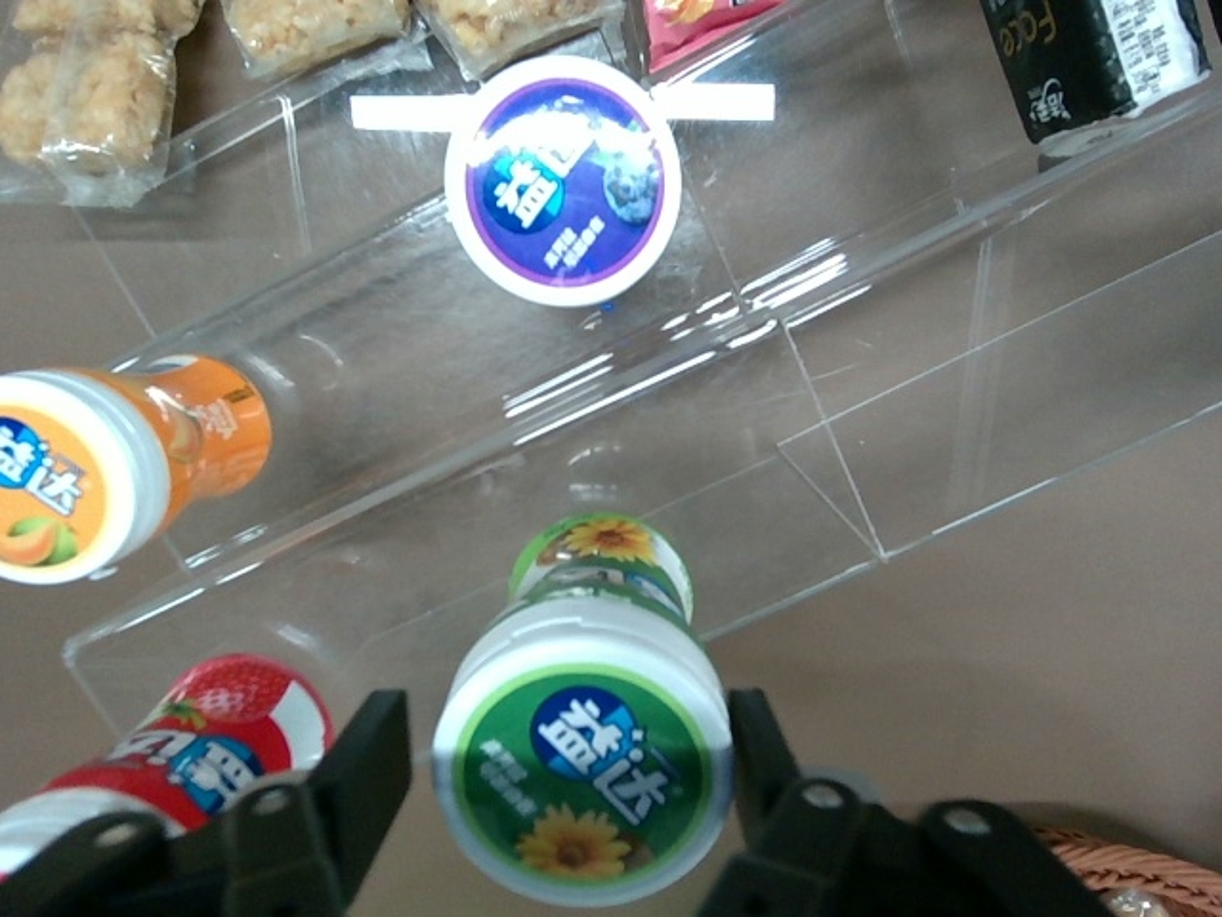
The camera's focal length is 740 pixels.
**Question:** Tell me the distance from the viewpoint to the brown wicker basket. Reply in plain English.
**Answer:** Approximately 34.2 centimeters.

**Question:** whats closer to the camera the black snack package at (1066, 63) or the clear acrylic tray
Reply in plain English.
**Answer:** It's the black snack package.

